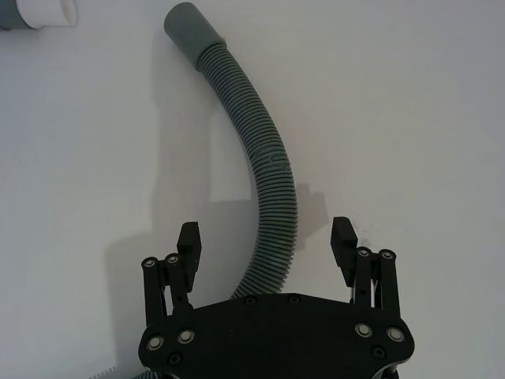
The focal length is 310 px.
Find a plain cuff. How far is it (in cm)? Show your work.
Position in the image: (188, 27)
Edges: (176, 45), (206, 20)
Size in pixels = √((206 − 176)² + (45 − 20)²) = 39 px
Actual size ≈ 2.5 cm
Depth = focal length × actual size / size in pixels = 310 × 2.5 / 39 = 19.9 cm
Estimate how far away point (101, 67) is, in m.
0.204
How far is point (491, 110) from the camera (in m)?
0.200
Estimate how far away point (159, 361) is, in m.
0.097
